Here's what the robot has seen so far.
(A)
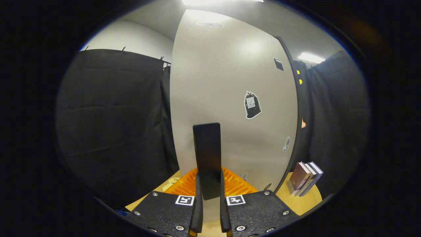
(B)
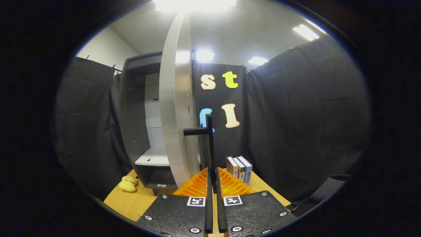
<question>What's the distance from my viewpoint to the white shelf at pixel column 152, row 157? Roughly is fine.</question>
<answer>50 centimeters.</answer>
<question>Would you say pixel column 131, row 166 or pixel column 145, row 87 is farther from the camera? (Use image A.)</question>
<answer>Pixel column 145, row 87.</answer>
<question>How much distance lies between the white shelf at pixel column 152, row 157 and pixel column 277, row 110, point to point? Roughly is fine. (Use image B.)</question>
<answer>106 centimeters.</answer>
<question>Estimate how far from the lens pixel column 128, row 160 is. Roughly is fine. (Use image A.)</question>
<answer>70 centimeters.</answer>
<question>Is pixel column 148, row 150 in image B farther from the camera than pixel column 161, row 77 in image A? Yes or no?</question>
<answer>No.</answer>
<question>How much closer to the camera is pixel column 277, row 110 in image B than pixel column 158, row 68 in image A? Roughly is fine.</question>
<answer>20 centimeters.</answer>
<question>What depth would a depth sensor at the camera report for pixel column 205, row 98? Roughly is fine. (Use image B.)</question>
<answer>121 centimeters.</answer>
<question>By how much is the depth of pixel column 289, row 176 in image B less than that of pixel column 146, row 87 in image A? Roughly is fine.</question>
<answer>30 centimeters.</answer>
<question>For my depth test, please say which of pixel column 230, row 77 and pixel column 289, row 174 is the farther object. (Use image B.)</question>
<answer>Pixel column 230, row 77.</answer>
